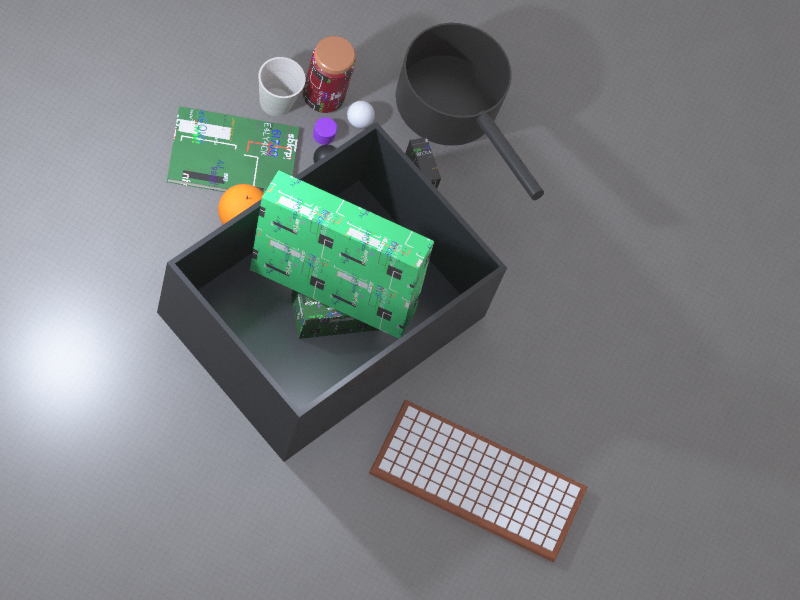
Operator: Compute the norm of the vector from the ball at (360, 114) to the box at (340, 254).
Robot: 0.38 m.
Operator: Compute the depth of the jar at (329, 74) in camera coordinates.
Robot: 4.07 m.
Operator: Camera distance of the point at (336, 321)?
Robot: 3.97 m.
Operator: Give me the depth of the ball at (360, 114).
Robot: 4.14 m.
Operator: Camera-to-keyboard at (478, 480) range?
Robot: 3.94 m.
